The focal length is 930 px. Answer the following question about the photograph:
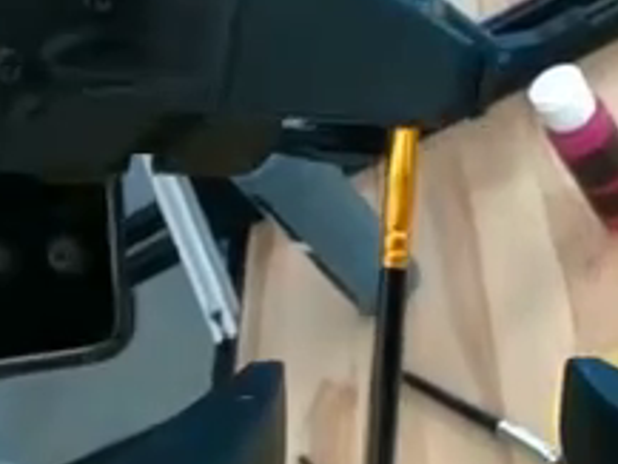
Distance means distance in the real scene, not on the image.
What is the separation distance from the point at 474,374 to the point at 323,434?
0.323 ft

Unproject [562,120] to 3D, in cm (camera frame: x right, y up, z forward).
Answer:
(12.5, 5.5, 45.3)

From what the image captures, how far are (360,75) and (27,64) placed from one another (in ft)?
0.177

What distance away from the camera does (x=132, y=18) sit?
149 millimetres

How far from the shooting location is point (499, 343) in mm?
503

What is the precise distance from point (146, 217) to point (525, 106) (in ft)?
1.116

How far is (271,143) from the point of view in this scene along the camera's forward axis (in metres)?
0.179

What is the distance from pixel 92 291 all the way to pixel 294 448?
1.201 feet

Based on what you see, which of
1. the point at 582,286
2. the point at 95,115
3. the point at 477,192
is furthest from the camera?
the point at 477,192

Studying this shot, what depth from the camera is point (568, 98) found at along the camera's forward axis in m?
0.449

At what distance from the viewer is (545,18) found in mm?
657

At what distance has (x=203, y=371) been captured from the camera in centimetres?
65.4

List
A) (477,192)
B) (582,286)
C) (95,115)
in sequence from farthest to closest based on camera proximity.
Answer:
(477,192) → (582,286) → (95,115)

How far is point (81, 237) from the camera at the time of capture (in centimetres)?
19.9

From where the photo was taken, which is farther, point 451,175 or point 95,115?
point 451,175

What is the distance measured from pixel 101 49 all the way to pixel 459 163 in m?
0.495

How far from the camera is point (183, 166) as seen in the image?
0.175m

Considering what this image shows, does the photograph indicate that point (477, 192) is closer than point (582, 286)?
No

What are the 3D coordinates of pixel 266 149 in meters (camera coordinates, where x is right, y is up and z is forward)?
(-0.008, 0.016, 0.181)

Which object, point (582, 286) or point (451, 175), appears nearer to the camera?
point (582, 286)

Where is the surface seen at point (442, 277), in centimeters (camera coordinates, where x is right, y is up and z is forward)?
(8.2, -2.8, 56.4)

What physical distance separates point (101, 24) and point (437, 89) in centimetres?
5.8

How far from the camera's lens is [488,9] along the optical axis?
713mm
